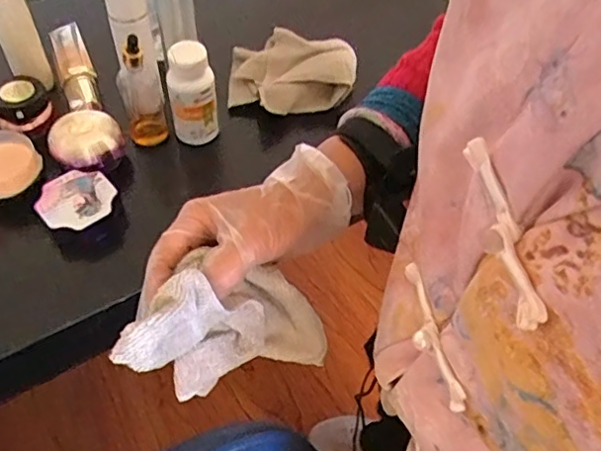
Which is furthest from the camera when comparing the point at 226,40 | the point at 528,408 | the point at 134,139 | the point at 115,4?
the point at 226,40

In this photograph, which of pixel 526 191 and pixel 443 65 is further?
pixel 443 65

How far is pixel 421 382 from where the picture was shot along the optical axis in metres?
0.318

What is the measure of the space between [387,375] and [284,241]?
10.0cm

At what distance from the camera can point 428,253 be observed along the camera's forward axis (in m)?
0.304

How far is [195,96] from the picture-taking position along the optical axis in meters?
0.612

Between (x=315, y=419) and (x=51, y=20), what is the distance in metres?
1.002

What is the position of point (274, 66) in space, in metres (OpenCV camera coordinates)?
(-0.033, -0.200, 0.722)

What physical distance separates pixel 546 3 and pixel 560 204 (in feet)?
0.296

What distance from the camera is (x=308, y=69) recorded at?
0.707 m

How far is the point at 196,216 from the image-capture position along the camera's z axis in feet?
1.151

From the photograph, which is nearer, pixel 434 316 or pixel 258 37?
pixel 434 316

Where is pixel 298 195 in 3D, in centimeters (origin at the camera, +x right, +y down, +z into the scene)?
(-0.2, -1.9, 36.4)

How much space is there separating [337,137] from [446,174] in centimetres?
12.2

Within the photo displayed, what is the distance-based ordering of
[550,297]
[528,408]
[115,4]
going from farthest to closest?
[115,4]
[528,408]
[550,297]

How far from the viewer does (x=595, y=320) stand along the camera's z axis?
7.28 inches

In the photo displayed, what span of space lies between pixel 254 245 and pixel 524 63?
0.571 feet

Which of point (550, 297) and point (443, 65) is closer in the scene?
point (550, 297)

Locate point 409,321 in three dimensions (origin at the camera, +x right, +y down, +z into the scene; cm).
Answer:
(6.1, 5.4, 32.1)

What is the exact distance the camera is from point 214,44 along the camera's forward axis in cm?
104.0

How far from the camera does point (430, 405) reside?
317 millimetres

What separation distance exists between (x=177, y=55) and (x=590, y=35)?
1.534 ft

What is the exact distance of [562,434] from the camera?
20.8 cm
